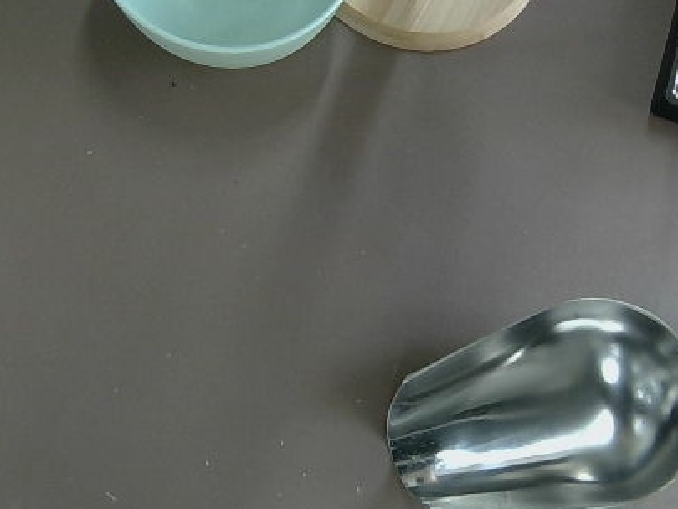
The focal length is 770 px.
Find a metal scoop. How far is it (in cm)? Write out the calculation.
Position in the image: (556, 407)
Edge pixels: (626, 303), (642, 497)
Span in the image = sqrt((642 - 626)**2 + (497 - 303)**2) = 195 px
Physical span ~ 9.2 cm
Distance = focal length * physical span / span in the image = 770 * 9.2 / 195 = 36.3 cm
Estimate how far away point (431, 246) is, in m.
0.42
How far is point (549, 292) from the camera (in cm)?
42.2
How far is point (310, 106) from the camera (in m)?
0.43
